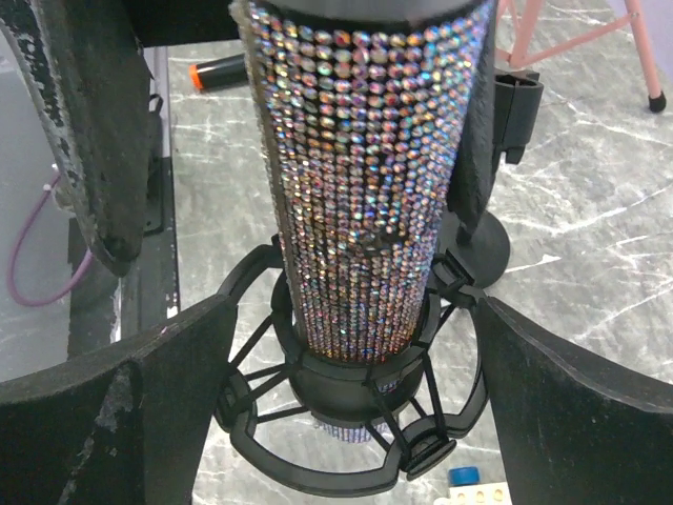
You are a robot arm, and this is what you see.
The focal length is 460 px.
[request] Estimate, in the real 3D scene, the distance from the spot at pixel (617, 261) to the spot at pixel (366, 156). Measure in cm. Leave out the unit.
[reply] 52.0
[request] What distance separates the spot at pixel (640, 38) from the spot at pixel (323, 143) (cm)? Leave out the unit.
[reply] 61.4
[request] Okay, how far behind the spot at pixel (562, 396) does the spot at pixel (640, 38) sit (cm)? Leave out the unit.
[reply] 43.4
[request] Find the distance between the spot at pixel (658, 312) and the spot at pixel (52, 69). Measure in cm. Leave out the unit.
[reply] 55.8
